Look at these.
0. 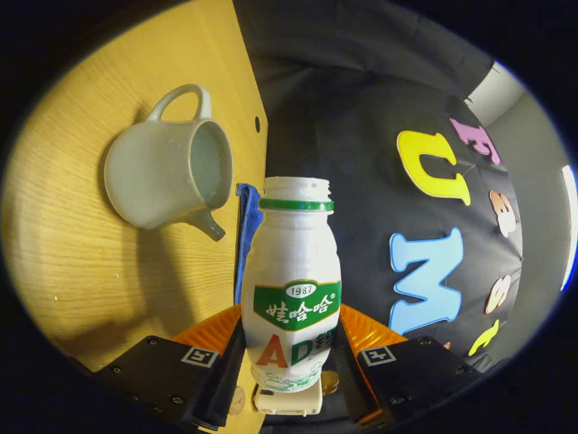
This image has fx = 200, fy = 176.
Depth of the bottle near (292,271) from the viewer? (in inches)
about 3.1 in
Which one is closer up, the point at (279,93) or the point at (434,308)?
the point at (434,308)
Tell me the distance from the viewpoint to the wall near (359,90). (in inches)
about 20.8 in
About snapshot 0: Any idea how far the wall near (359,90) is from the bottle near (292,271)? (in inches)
about 30.1 in
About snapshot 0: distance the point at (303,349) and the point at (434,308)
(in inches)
about 22.2 in
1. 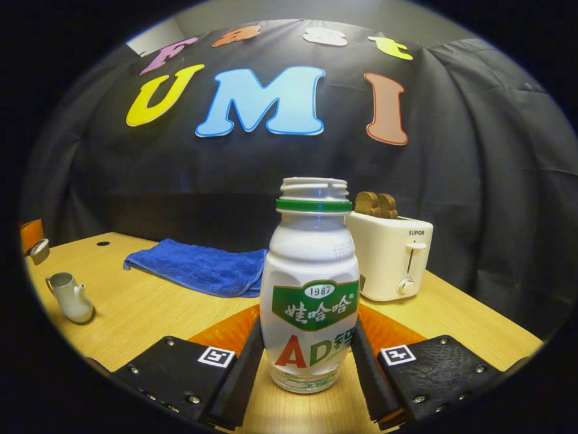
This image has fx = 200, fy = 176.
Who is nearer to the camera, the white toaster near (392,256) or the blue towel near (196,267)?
the white toaster
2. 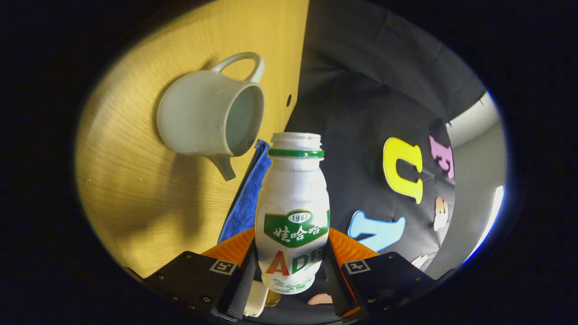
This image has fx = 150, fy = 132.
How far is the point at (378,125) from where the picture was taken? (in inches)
about 22.0 in
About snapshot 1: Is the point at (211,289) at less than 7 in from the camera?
no
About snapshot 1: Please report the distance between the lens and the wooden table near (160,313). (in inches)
about 7.8 in
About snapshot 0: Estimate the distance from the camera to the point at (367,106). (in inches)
about 21.5 in
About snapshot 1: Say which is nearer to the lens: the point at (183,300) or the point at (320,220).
the point at (320,220)
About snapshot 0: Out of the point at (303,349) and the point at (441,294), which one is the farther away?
the point at (441,294)
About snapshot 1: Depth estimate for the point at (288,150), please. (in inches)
about 17.3 in
